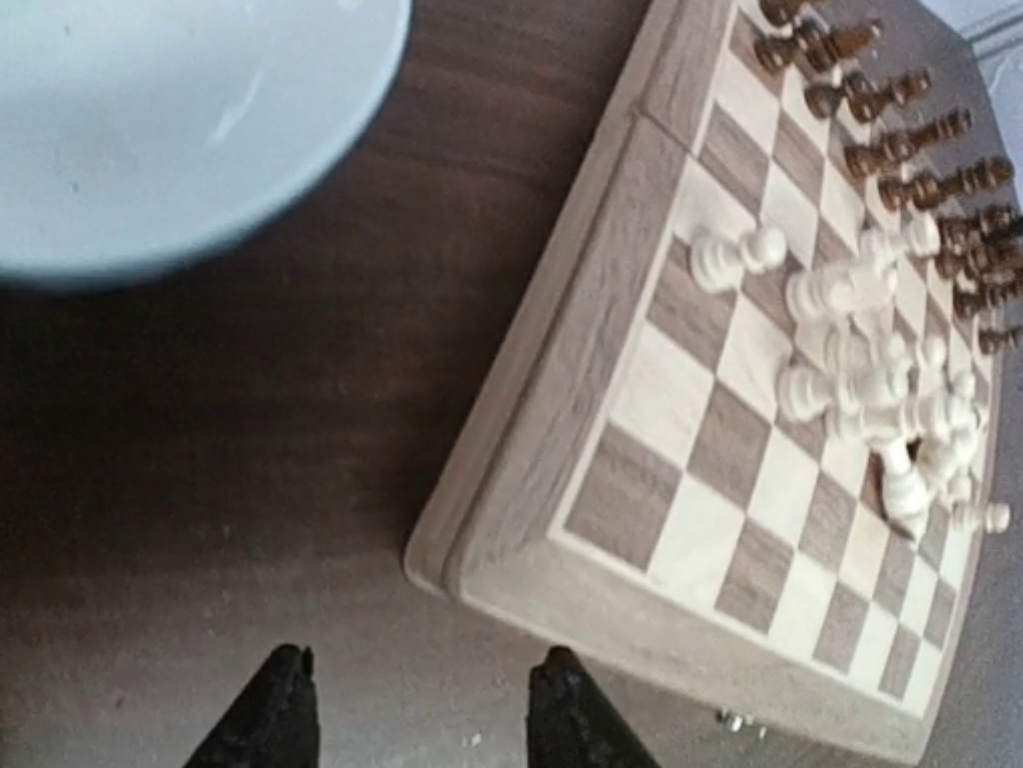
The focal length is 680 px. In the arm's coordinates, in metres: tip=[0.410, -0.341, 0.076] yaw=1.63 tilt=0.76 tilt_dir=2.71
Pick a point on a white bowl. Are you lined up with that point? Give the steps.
White bowl: at (67, 57)
Spot straight below the gripper: (314, 606)
Gap right in the picture ~ -0.070 m
Gap up in the picture ~ 0.121 m
Picture right, in the arm's axes = (cos(yaw), sin(yaw)) = (cos(1.63), sin(1.63)) = (-0.059, 0.998)
Picture up, in the arm's axes = (-sin(yaw), cos(yaw)) = (-0.998, -0.059)
Move = gap right * picture right + gap up * picture up = -0.070 * (-0.059, 0.998) + 0.121 * (-0.998, -0.059) = (-0.117, -0.077) m
Target = tip + move = (0.410, -0.341) + (-0.117, -0.077) = (0.293, -0.418) m
Length of the move = sqrt((-0.117)**2 + (-0.077)**2) = 0.140 m
Lined up (within 0.02 m)? 0.140 >= 0.02, so no
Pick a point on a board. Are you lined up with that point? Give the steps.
Board: at (628, 508)
Spot straight below the gripper: (314, 606)
Gap right in the picture ~ 0.073 m
Gap up in the picture ~ 0.023 m
Picture right, in the arm's axes = (cos(yaw), sin(yaw)) = (cos(1.63), sin(1.63)) = (-0.059, 0.998)
Picture up, in the arm's axes = (-sin(yaw), cos(yaw)) = (-0.998, -0.059)
Move = gap right * picture right + gap up * picture up = 0.073 * (-0.059, 0.998) + 0.023 * (-0.998, -0.059) = (-0.027, 0.071) m
Target = tip + move = (0.410, -0.341) + (-0.027, 0.071) = (0.383, -0.270) m
Length of the move = sqrt((-0.027)**2 + 0.071**2) = 0.076 m
Lined up (within 0.02 m)? 0.076 >= 0.02, so no
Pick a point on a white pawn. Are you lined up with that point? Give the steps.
White pawn: at (717, 259)
Spot straight below the gripper: (314, 606)
Gap right in the picture ~ 0.103 m
Gap up in the picture ~ 0.090 m
Picture right, in the arm's axes = (cos(yaw), sin(yaw)) = (cos(1.63), sin(1.63)) = (-0.059, 0.998)
Picture up, in the arm's axes = (-sin(yaw), cos(yaw)) = (-0.998, -0.059)
Move = gap right * picture right + gap up * picture up = 0.103 * (-0.059, 0.998) + 0.090 * (-0.998, -0.059) = (-0.096, 0.097) m
Target = tip + move = (0.410, -0.341) + (-0.096, 0.097) = (0.314, -0.244) m
Length of the move = sqrt((-0.096)**2 + 0.097**2) = 0.136 m
Lined up (within 0.02 m)? 0.136 >= 0.02, so no
